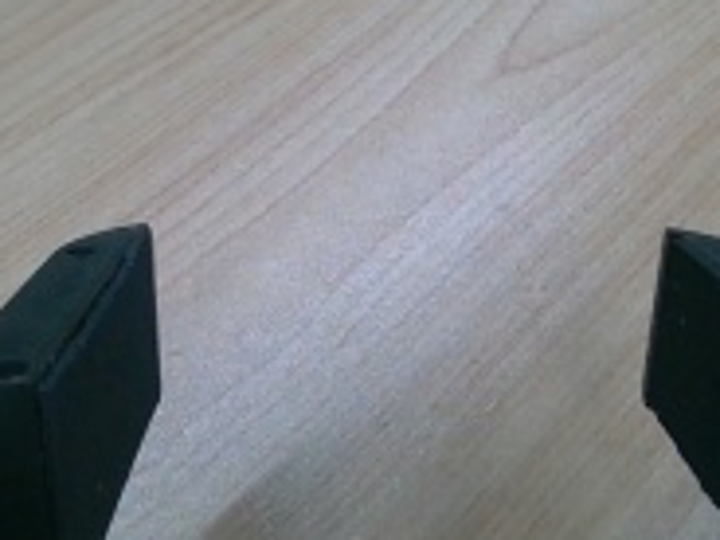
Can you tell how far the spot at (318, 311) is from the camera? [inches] Maybe 5.4 inches.
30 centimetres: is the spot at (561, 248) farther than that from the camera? No.
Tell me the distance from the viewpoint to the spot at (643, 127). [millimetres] Somewhere near 159 millimetres.
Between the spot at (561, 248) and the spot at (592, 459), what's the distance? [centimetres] approx 3.7 centimetres
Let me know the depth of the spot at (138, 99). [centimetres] The camera is 16.2 centimetres from the spot at (138, 99).
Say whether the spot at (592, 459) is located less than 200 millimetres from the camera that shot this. Yes.
